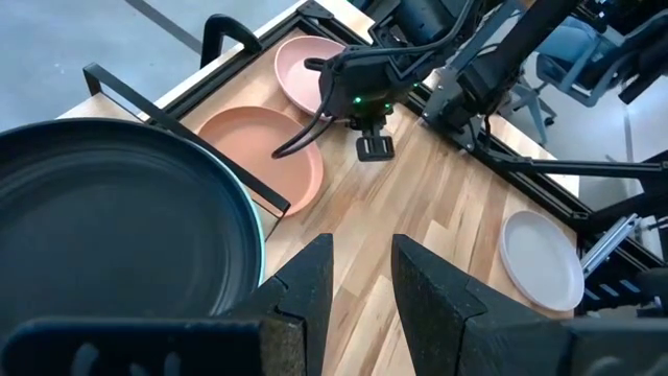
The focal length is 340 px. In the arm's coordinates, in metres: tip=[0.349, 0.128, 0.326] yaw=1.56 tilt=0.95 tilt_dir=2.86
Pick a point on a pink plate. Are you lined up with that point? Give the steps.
Pink plate: at (246, 131)
Where the gripper would land if lowered straight down: (241, 356)
Gap right in the picture ≈ -0.038 m
Gap up in the picture ≈ 0.309 m
Picture right, in the arm's axes = (cos(yaw), sin(yaw)) = (cos(1.56), sin(1.56)) = (0.011, 1.000)
Picture up, in the arm's axes = (-sin(yaw), cos(yaw)) = (-1.000, 0.011)
Move = gap right · picture right + gap up · picture up = -0.038 · (0.011, 1.000) + 0.309 · (-1.000, 0.011) = (-0.309, -0.035) m
Target = tip + move = (0.349, 0.128) + (-0.309, -0.035) = (0.040, 0.093) m
Length of the move = √((-0.309)² + (-0.035)²) = 0.311 m
Lined up (within 0.02 m)? 0.311 ≥ 0.02, so no
